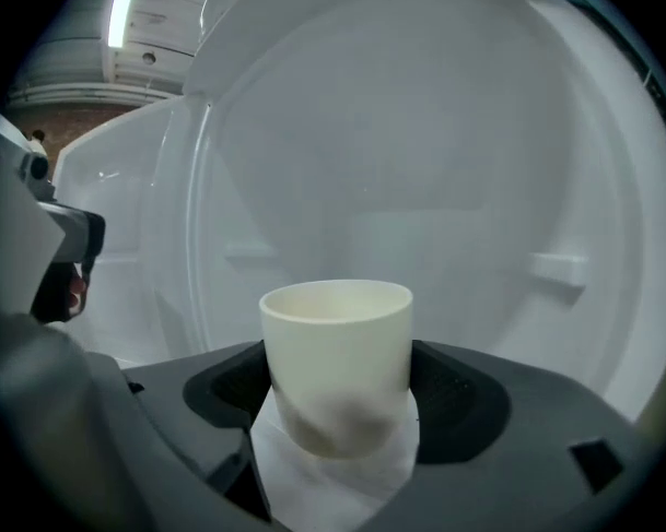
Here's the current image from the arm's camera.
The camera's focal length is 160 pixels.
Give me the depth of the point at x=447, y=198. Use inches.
6.0 in
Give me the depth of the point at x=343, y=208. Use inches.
8.9 in
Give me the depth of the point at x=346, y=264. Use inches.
9.3 in
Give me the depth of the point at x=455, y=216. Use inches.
5.9 in
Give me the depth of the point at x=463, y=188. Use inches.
5.5 in
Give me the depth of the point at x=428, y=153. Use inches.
6.0 in
